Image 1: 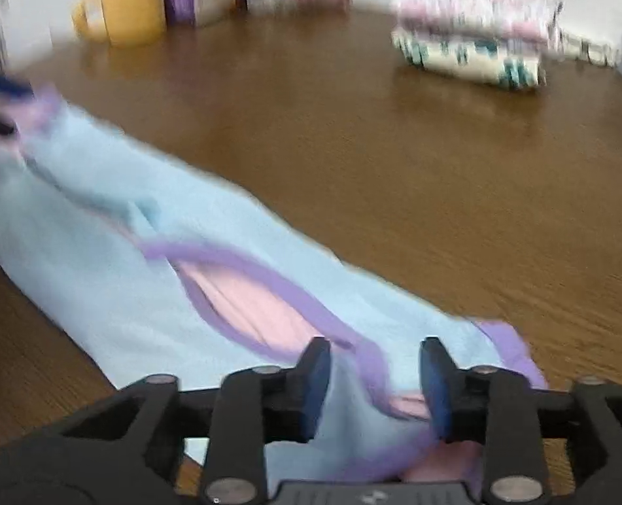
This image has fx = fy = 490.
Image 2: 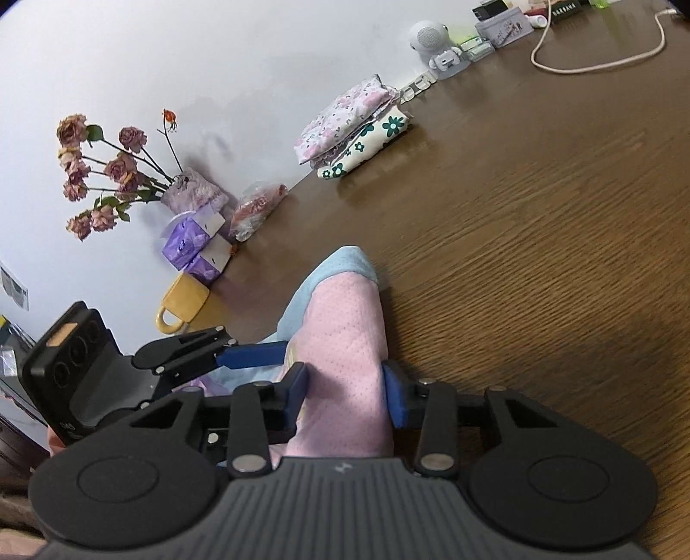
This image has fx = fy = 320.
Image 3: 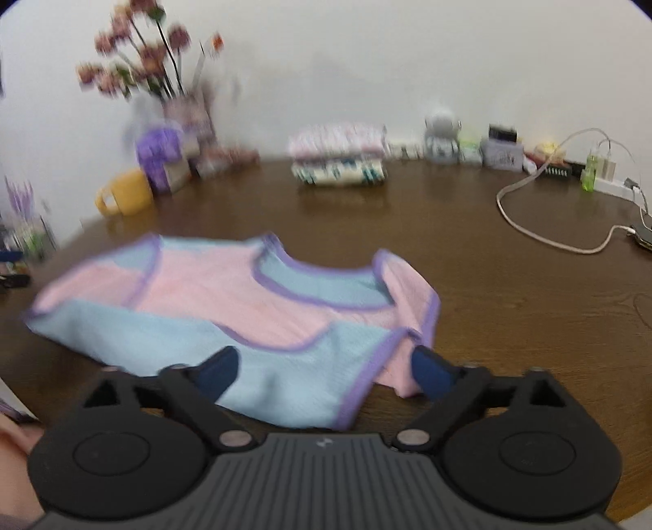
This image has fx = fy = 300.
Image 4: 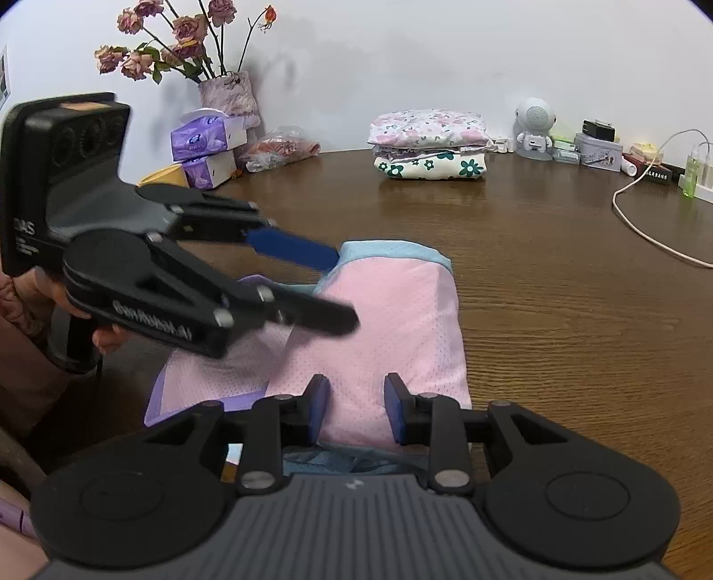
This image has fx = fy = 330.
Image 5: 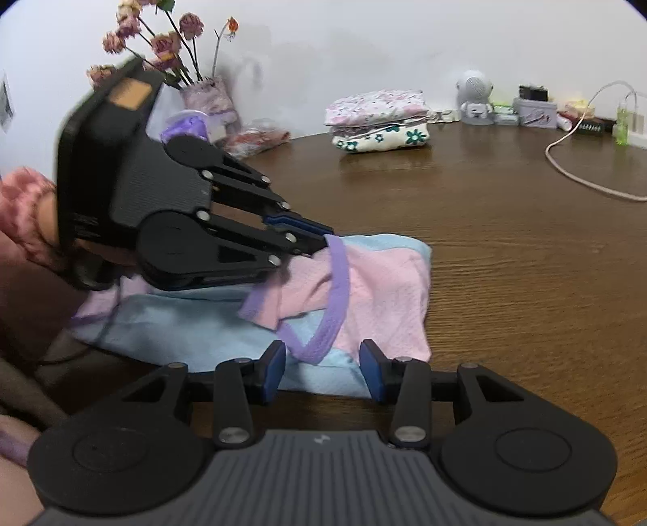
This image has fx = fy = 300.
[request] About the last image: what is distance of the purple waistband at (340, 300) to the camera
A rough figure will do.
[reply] 0.17 m
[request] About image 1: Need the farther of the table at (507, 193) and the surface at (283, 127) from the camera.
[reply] The surface at (283, 127)
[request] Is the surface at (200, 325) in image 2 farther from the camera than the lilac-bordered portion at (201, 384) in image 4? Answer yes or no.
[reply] Yes
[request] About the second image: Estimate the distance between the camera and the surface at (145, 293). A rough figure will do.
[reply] 1.16 m
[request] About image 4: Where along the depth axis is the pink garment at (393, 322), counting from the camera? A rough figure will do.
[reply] 0.18 m
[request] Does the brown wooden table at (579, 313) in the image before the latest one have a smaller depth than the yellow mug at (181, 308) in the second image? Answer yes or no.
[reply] Yes
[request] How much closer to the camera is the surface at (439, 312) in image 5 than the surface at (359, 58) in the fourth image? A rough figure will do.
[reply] 0.40 m
